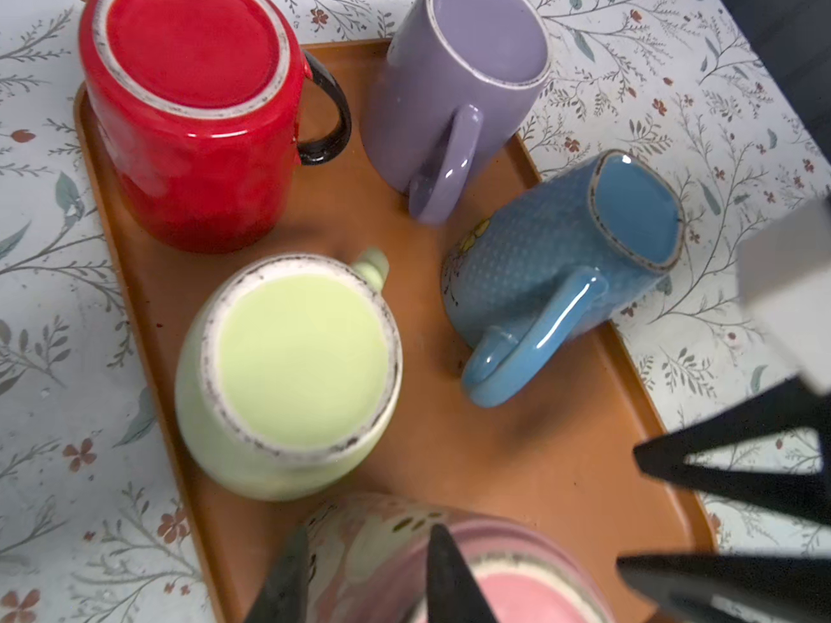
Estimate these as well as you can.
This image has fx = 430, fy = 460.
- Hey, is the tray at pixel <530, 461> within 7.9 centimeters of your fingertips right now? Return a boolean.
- False
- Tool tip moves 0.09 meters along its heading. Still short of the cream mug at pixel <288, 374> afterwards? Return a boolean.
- False
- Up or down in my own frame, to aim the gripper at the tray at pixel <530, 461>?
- Down
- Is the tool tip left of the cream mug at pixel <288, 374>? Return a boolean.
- False
